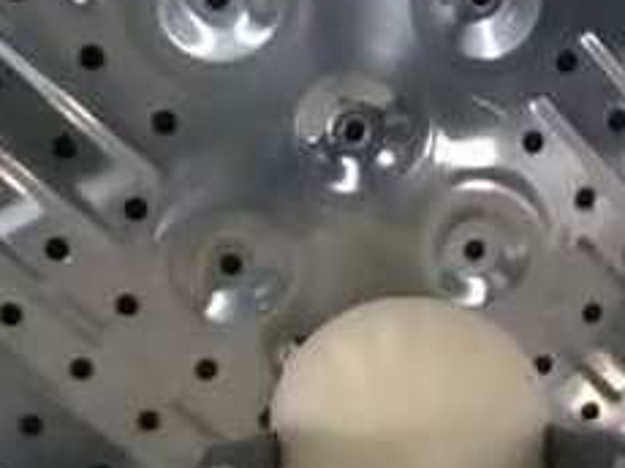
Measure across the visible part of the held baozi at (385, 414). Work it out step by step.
Real size ≈ 7.4 cm
Edge pixels: (273, 414), (550, 414)
Apparent size = 550 − 273 = 277 px
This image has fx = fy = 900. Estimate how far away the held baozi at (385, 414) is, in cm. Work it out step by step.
Depth = focal length × real size ÷ apparent size = 900 × 7.4 ÷ 277 = 24.0 cm
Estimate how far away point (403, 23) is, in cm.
24.4
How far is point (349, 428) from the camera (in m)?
0.23
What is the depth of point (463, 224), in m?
0.26
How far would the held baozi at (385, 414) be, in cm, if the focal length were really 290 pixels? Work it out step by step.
Depth = focal length × real size ÷ apparent size = 290 × 7.4 ÷ 277 = 7.7 cm
